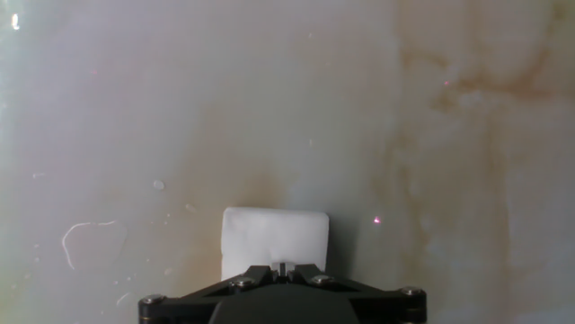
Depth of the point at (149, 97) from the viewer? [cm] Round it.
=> 28 cm
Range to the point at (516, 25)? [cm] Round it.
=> 29 cm
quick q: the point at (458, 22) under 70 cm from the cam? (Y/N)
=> Y
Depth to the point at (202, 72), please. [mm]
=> 283 mm
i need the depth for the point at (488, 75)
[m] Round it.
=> 0.29 m
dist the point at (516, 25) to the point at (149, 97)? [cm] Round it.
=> 27 cm
